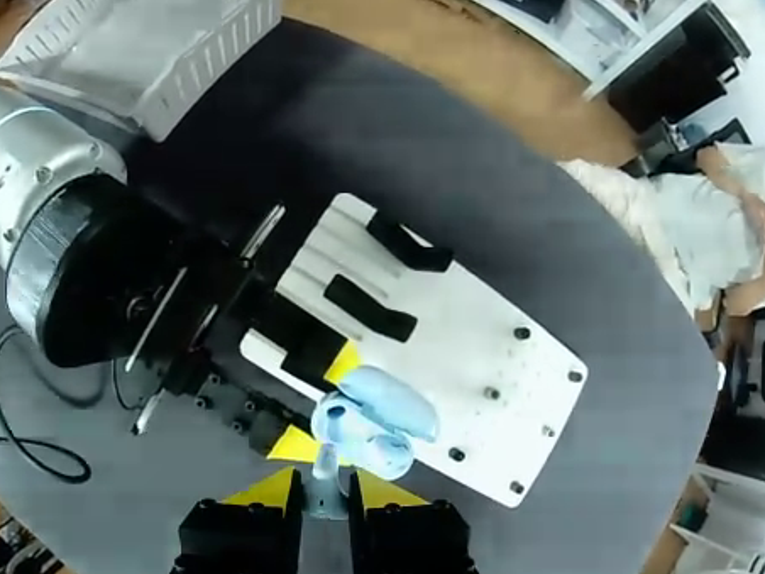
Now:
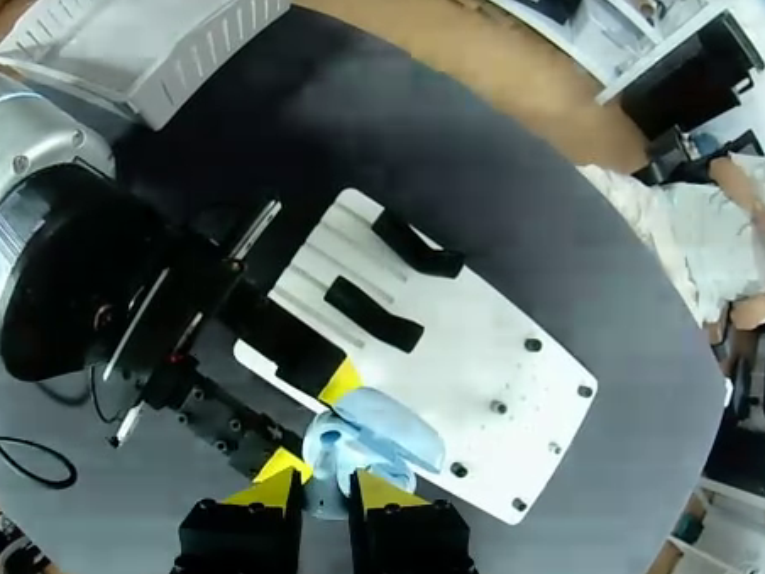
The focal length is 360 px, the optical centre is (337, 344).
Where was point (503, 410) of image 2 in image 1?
[496, 396]
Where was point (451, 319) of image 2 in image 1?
[443, 311]
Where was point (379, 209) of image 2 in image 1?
[372, 211]
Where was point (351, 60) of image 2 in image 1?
[340, 70]
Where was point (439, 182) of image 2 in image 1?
[427, 183]
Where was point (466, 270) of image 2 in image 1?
[455, 264]
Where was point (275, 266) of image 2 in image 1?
[278, 265]
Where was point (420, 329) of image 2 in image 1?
[414, 321]
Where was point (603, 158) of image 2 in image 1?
[590, 152]
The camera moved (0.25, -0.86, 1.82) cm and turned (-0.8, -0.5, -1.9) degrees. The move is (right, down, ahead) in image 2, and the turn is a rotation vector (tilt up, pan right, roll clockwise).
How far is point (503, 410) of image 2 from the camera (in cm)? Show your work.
Same point in image 1: (496, 396)
Lens distortion: too large to triangulate
Estimated depth ≈ 26.5 cm
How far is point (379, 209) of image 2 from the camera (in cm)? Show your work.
Same point in image 1: (372, 211)
Lens distortion: too large to triangulate
Estimated depth ≈ 26.4 cm
